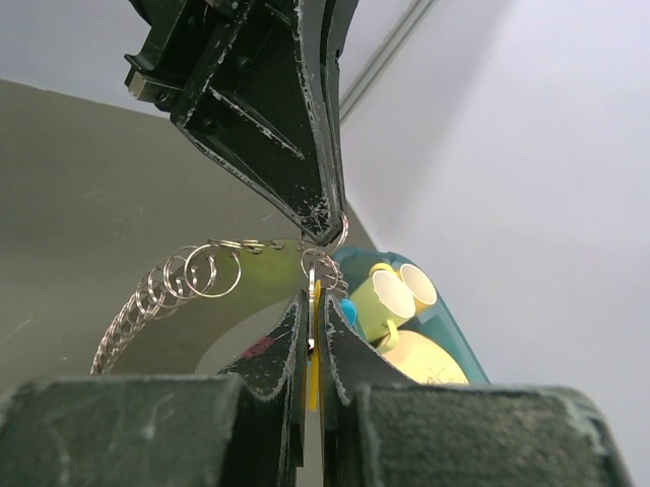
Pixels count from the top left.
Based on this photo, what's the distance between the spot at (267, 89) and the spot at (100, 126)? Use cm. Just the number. 56.0
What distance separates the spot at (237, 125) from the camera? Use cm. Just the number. 17.7
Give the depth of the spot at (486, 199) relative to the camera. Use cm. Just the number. 73.4
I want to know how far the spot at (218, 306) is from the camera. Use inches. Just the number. 7.3
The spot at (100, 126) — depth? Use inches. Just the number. 24.0
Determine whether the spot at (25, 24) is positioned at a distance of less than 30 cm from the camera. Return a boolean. false
